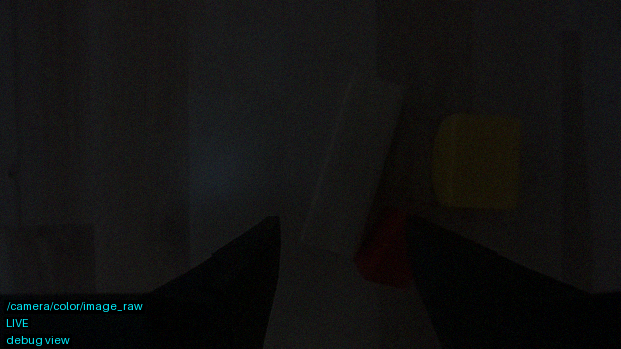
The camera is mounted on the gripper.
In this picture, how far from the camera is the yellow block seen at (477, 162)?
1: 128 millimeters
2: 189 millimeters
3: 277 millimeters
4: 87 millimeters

1: 128 millimeters

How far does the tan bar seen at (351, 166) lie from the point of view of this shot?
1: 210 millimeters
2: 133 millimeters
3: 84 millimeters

2: 133 millimeters

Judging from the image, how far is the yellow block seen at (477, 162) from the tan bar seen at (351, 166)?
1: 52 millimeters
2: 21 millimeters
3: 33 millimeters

1: 52 millimeters

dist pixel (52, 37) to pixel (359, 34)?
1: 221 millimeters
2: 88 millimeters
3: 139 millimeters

3: 139 millimeters

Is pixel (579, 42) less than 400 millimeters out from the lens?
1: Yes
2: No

1: Yes

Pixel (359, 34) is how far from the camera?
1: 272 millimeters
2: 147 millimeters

2: 147 millimeters

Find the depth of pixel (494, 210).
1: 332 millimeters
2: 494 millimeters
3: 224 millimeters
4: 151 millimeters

4: 151 millimeters

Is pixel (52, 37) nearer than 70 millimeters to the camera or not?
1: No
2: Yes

1: No

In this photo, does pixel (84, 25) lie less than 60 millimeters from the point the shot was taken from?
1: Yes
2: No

2: No

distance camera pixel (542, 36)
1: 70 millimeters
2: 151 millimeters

2: 151 millimeters

